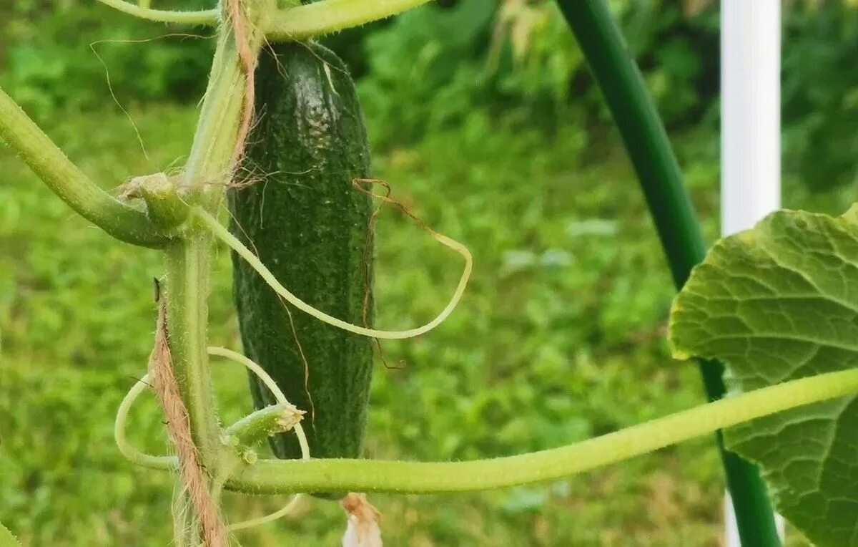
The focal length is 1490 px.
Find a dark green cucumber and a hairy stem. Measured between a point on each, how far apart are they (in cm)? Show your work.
Dark green cucumber: at (308, 245), depth: about 48.8 cm
Hairy stem: at (193, 339), depth: about 41.6 cm
Offset across the image: about 3.8 cm
Depth offset = 48.8 - 41.6 = 7.2 cm
Distance = sqrt(offset across the image^2 + depth offset^2) = sqrt(3.8^2 + 7.2^2) = 8.1 cm
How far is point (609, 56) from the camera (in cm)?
52.7
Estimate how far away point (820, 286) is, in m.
0.508
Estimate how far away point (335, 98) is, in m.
0.487
